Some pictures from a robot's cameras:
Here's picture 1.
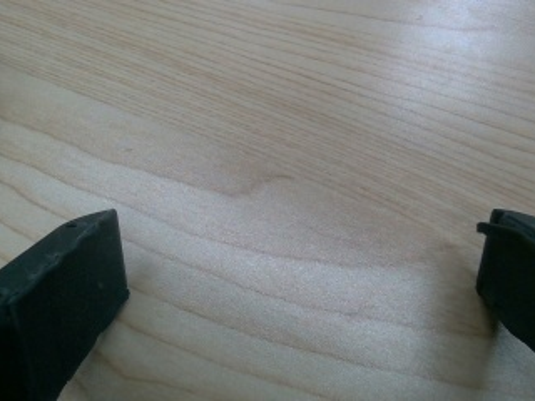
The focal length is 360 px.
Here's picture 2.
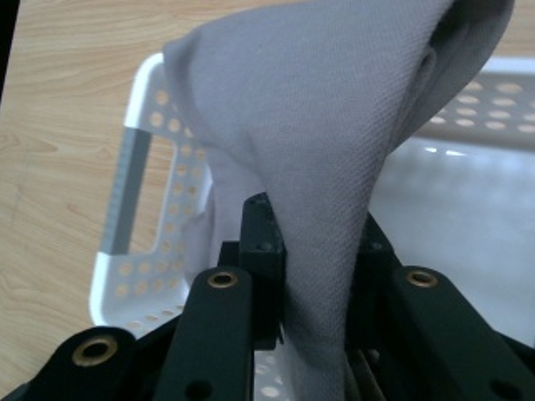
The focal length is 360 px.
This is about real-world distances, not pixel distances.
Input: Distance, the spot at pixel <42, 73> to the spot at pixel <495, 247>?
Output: About 45.8 cm
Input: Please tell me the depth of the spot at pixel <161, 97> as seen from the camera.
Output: About 22.9 cm
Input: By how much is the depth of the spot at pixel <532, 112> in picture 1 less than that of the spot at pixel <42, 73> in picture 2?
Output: 28.1 cm
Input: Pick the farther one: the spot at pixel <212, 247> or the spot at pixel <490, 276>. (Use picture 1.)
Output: The spot at pixel <212, 247>
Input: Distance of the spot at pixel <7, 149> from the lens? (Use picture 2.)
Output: About 42.5 cm
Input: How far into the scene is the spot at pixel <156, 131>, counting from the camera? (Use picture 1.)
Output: About 12.0 cm
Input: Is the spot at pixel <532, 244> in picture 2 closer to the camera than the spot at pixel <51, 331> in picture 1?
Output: No
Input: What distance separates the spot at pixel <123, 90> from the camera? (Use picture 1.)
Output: About 12.8 cm
